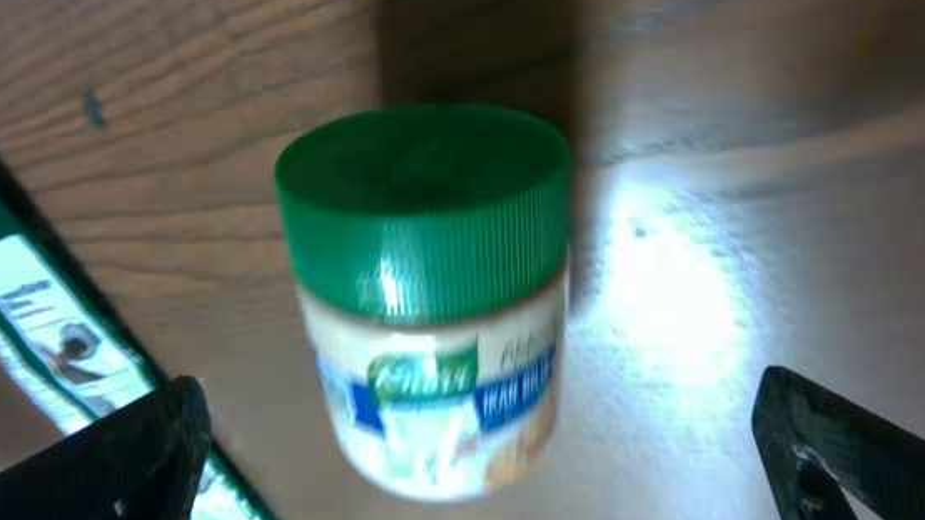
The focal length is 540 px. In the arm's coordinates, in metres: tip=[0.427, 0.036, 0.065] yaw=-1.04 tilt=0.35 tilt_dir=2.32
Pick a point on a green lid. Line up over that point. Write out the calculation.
Green lid: at (421, 188)
Spot straight below the gripper: (501, 351)
Error right in the image: about -0.020 m
Error up in the image: about 0.031 m
Image right, in the arm's axes = (cos(yaw), sin(yaw)) = (cos(-1.04), sin(-1.04)) = (0.506, -0.862)
Image up, in the arm's axes = (-sin(yaw), cos(yaw)) = (0.862, 0.506)
Move = error right * image right + error up * image up = -0.020 * (0.506, -0.862) + 0.031 * (0.862, 0.506) = (0.017, 0.033) m
Target = tip + move = (0.427, 0.036) + (0.017, 0.033) = (0.444, 0.069) m
Length of the move = sqrt(0.017^2 + 0.033^2) = 0.037 m
Lined up to begin with (within 0.02 m)? 0.037 >= 0.02, so no
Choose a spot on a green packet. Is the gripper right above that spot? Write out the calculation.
Green packet: at (32, 305)
Spot straight below the gripper: (501, 351)
Error right in the image: about -0.265 m
Error up in the image: about -0.096 m (as if seen from straight overhead; perspective puts the point's pixel above the landing spot)
Image right, in the arm's axes = (cos(yaw), sin(yaw)) = (cos(-1.04), sin(-1.04)) = (0.506, -0.862)
Image up, in the arm's axes = (-sin(yaw), cos(yaw)) = (0.862, 0.506)
Move = error right * image right + error up * image up = -0.265 * (0.506, -0.862) + (-0.096) * (0.862, 0.506) = (-0.217, 0.180) m
Target = tip + move = (0.427, 0.036) + (-0.217, 0.180) = (0.210, 0.216) m
Length of the move = sqrt((-0.217)^2 + 0.180^2) = 0.282 m
Lined up (within 0.02 m)? 0.282 >= 0.02, so no
